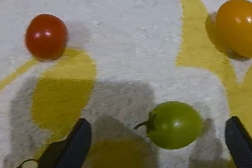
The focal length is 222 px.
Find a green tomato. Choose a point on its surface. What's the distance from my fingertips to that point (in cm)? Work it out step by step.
Where the fingertips would meet: at (157, 120), depth: about 13.1 cm
Green tomato: at (176, 125), depth: about 11.3 cm
Forward = object depth - fingertip depth = 11.3 - 13.1 = -1.8 cm
Right of the fingertips: about 1.0 cm
Down from the fingertips: about -0.1 cm
Distance = sqrt(forward^2 + right^2 + down^2) = sqrt((-1.8)^2 + 1.0^2 + (-0.1)^2) = 2.1 cm
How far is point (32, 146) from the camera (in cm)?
11.4
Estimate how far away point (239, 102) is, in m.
0.144
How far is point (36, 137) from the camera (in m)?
0.117
